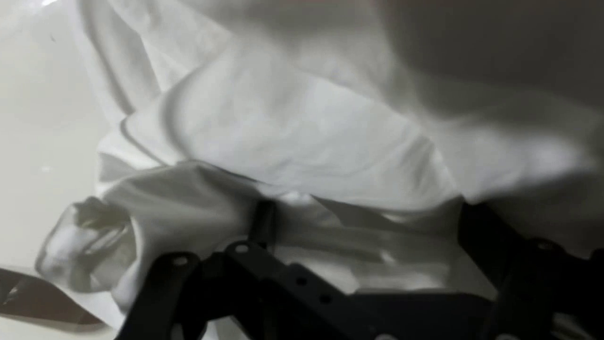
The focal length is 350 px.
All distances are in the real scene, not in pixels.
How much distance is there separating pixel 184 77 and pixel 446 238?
0.126 metres

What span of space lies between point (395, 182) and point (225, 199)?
2.69 inches

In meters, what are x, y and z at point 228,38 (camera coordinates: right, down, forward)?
(-0.027, -0.048, 0.126)

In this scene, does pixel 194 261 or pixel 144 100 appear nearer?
pixel 194 261

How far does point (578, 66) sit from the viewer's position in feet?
0.415

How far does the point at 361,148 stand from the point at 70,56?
122 mm

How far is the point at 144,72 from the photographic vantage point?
0.139 meters

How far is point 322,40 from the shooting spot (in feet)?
0.401

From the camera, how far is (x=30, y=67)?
14.0cm

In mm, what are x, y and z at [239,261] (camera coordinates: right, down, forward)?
(-20, 28, 109)

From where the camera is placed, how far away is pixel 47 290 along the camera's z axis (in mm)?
199

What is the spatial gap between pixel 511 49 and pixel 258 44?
0.303 ft

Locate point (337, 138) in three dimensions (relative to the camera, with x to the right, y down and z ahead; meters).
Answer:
(0.013, -0.013, 0.130)

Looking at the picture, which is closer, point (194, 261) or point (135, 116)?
point (194, 261)

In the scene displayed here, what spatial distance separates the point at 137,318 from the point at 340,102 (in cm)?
9.3

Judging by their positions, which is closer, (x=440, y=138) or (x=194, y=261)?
(x=194, y=261)

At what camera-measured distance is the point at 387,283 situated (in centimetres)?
14.7

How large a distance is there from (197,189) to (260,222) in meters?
0.028

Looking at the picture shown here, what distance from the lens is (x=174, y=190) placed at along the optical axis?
13.5 centimetres

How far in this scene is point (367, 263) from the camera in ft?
0.492

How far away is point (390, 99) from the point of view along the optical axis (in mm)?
126
